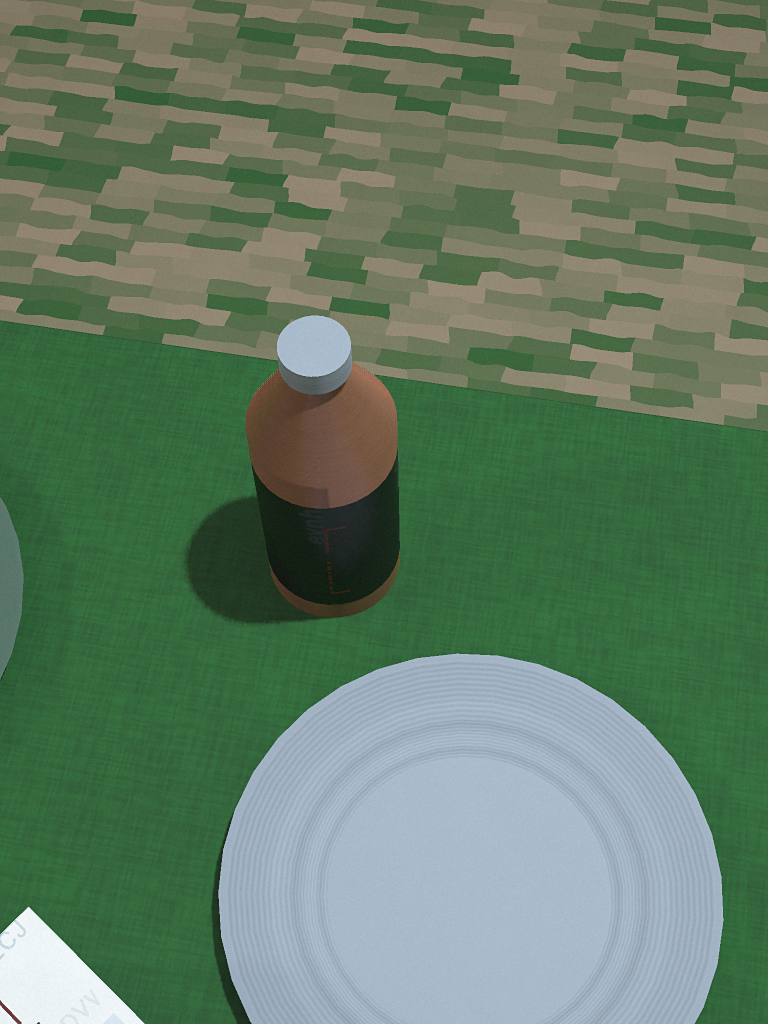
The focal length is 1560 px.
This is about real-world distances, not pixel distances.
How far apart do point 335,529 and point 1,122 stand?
5.449 ft

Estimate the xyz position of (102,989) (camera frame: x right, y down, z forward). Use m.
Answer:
(-0.108, 0.183, 0.599)

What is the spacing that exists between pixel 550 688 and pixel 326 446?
0.17 metres

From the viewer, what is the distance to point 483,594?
78.2 centimetres

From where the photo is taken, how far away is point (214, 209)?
2096 mm

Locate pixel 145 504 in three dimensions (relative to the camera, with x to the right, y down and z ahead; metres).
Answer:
(-0.124, -0.004, 0.811)

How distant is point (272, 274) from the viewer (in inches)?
80.39

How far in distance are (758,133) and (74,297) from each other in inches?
37.55

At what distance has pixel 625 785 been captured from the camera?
721 mm

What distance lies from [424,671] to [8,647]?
20.1 centimetres

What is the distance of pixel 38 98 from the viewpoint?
86.57 inches

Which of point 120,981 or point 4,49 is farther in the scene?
point 4,49

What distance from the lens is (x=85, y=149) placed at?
2152 mm

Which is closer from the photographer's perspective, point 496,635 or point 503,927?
point 503,927

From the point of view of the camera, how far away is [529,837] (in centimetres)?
71.7

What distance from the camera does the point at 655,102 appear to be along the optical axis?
85.63 inches

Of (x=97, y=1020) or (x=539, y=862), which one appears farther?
(x=539, y=862)
